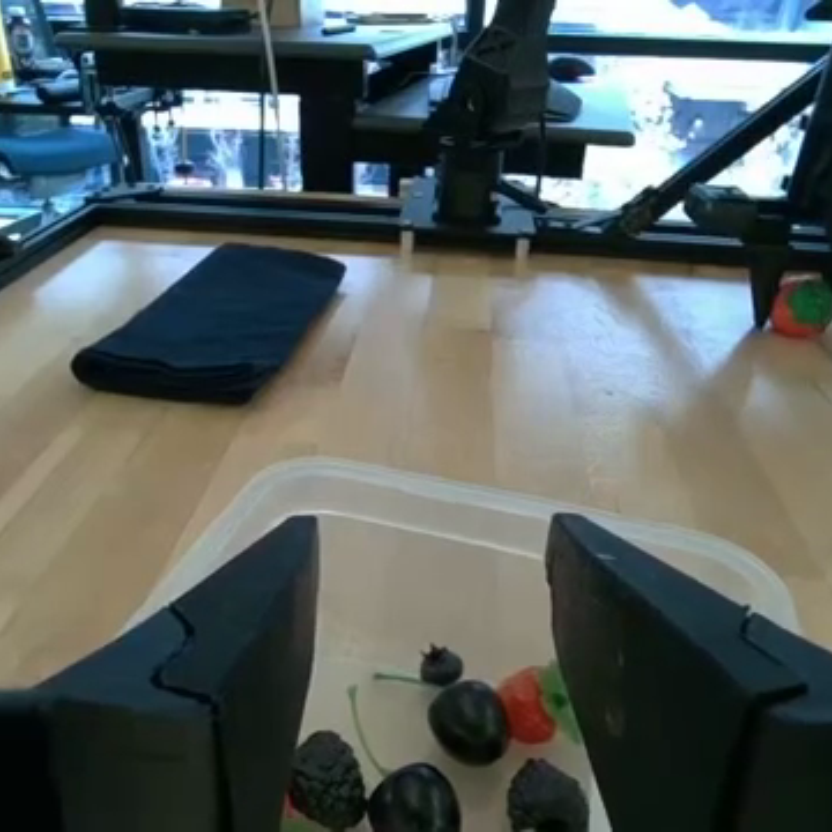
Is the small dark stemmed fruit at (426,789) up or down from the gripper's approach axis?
down
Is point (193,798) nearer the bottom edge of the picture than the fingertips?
yes
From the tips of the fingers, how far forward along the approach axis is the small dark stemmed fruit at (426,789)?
7.0 cm
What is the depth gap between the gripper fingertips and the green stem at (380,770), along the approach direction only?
9.2 cm
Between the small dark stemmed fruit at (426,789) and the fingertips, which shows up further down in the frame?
the small dark stemmed fruit at (426,789)
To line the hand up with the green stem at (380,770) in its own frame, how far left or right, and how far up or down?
left by 0.7 cm, down by 13.3 cm
